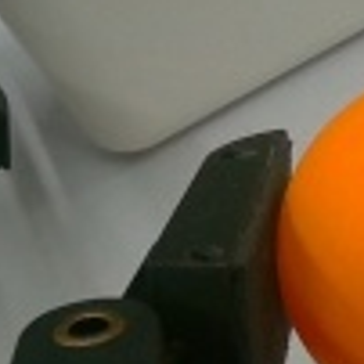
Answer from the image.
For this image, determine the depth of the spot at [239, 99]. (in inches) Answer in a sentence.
The spot at [239, 99] sits 12.2 in from the camera.

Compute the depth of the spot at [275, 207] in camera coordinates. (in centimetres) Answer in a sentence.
Measured from the camera, the spot at [275, 207] is 9.4 cm away.

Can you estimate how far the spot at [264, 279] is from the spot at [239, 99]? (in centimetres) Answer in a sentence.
A string stretched from the spot at [239, 99] to the spot at [264, 279] would measure 23.1 cm.

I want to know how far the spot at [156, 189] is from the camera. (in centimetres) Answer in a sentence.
From the viewpoint of this photo, the spot at [156, 189] is 29.8 cm away.

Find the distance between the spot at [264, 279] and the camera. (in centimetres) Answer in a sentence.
The spot at [264, 279] lies at roughly 8.4 cm from the camera.

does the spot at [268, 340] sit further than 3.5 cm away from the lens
Yes.

